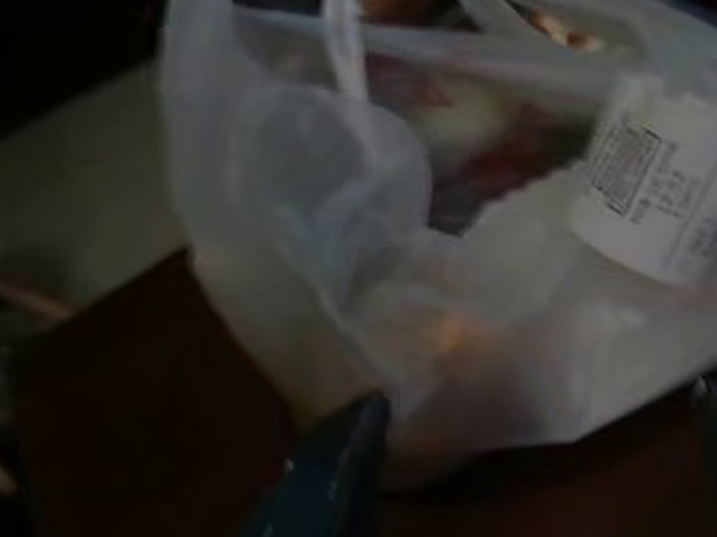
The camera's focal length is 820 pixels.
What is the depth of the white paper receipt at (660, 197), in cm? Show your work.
Real size ~ 5.6 cm
Endpoints: (625, 268), (708, 102)
Apparent size = sqrt((708 - 625)**2 + (268 - 102)**2) = 186 px
Depth = focal length * real size / apparent size = 820 * 5.6 / 186 = 24.7 cm
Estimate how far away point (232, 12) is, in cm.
29.8
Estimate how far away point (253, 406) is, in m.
0.375
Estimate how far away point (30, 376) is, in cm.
43.9
